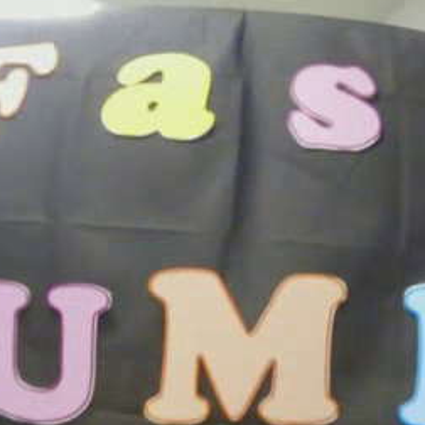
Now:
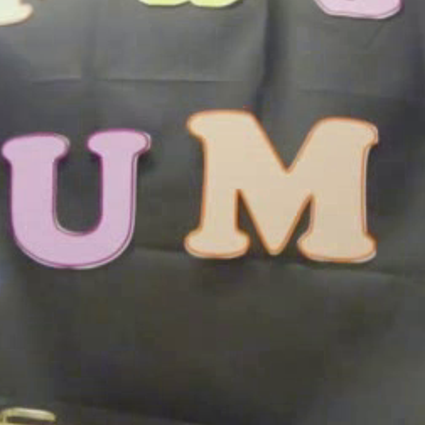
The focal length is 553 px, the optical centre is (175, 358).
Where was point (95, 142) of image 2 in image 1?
[55, 296]
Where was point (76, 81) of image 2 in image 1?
[39, 224]
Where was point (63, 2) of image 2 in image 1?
[28, 125]
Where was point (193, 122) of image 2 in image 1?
[155, 281]
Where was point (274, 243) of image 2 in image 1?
[234, 410]
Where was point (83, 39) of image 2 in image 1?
[47, 173]
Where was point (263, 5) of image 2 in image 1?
[235, 135]
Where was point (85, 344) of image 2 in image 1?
out of view
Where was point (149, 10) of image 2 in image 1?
[116, 141]
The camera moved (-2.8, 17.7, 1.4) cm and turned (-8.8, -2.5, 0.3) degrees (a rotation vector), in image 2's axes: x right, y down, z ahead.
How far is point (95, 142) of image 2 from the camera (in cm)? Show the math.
Match in image 1: (55, 296)
Lens distortion: too large to triangulate
Estimated depth ≈ 97.4 cm
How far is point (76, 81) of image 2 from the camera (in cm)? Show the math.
Match in image 1: (39, 224)
Lens distortion: too large to triangulate
Estimated depth ≈ 97.6 cm
